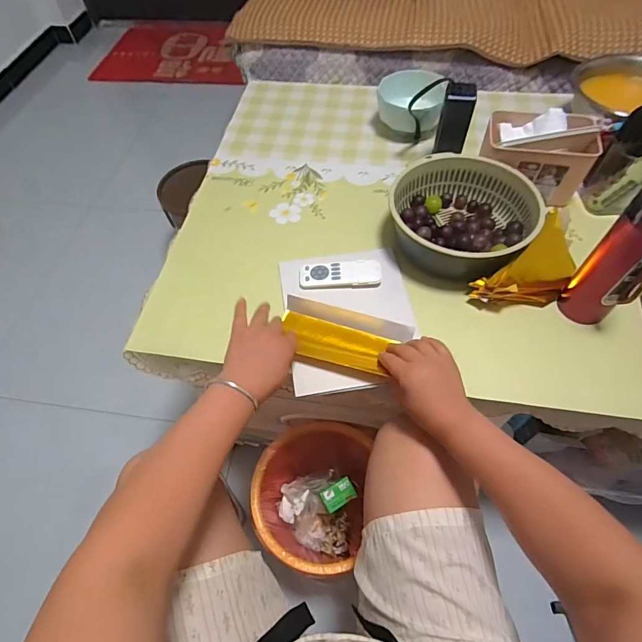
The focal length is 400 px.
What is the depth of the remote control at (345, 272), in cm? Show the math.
Edge pixels: (299, 275), (382, 273)
Actual span across the line of sight ~ 12.8 cm
Span in pixels = sqrt((382 - 299)**2 + (275 - 273)**2) = 83 px
Depth = focal length * actual span / span in pixels = 400 * 12.8 / 83 = 61.7 cm
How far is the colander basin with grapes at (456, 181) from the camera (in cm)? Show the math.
Edge pixels: (389, 211), (546, 211)
Actual span across the line of sight ~ 25.2 cm
Span in pixels = 546 - 389 = 157 px
Depth = focal length * actual span / span in pixels = 400 * 25.2 / 157 = 64.2 cm
